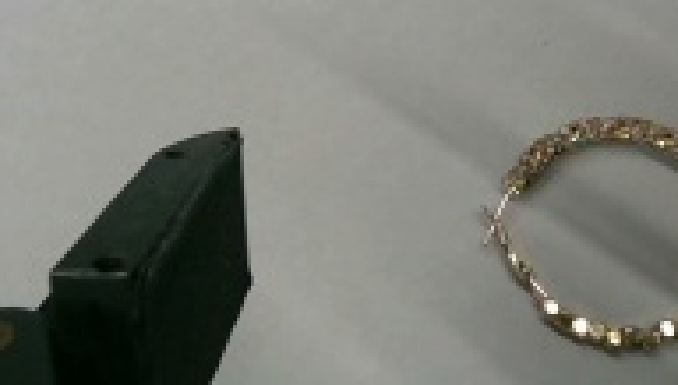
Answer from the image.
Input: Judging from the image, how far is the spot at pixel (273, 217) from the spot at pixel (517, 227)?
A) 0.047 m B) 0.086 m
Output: A
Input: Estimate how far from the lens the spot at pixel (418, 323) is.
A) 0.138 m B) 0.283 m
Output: A
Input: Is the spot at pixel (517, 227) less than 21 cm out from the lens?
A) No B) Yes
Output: B
